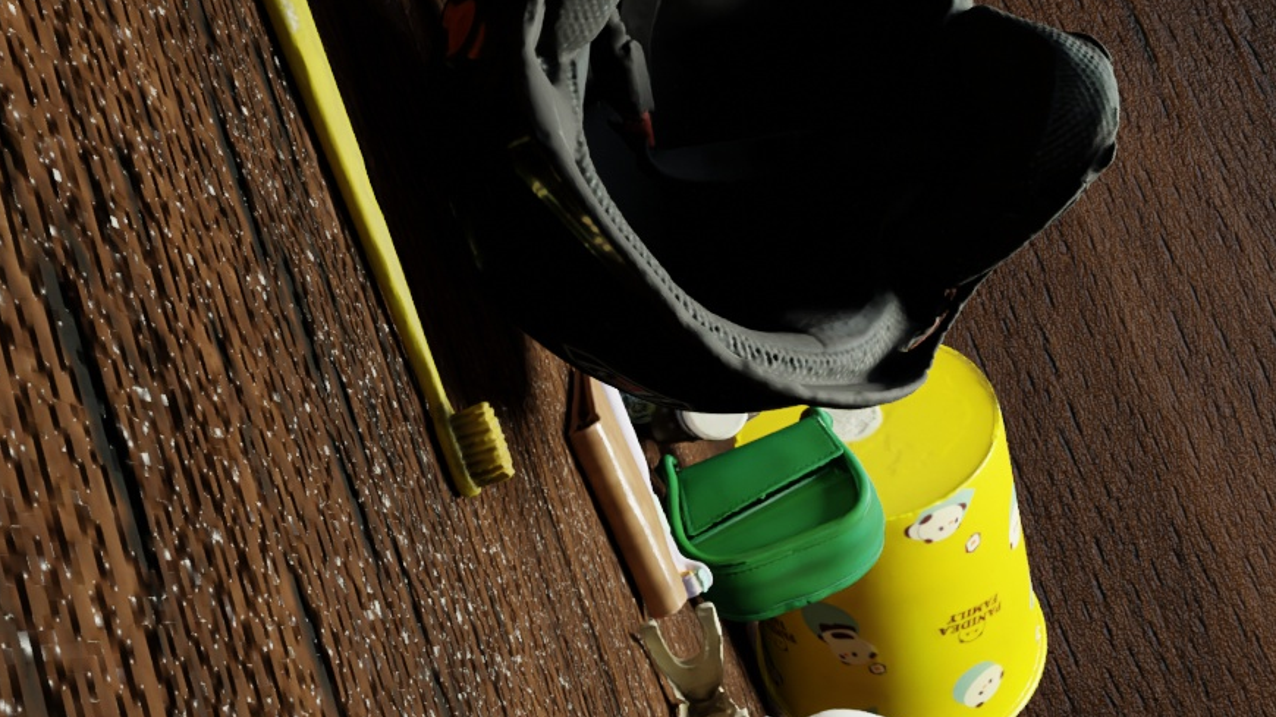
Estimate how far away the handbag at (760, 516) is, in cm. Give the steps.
Edge pixels: (682, 551), (875, 487)
Actual size ≈ 12.8 cm
Size in pixels = √((875 - 682)² + (551 - 487)²) = 203 px
Focal length ≈ 1350 px
Depth = focal length · actual size / size in pixels = 1350 · 12.8 / 203 = 85.1 cm
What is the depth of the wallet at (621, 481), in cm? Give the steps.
Edge pixels: (575, 374), (671, 615)
Actual size ≈ 12.8 cm
Size in pixels = √((671 - 575)² + (615 - 374)²) = 259 px
Depth = focal length · actual size / size in pixels = 1350 · 12.8 / 259 = 66.7 cm
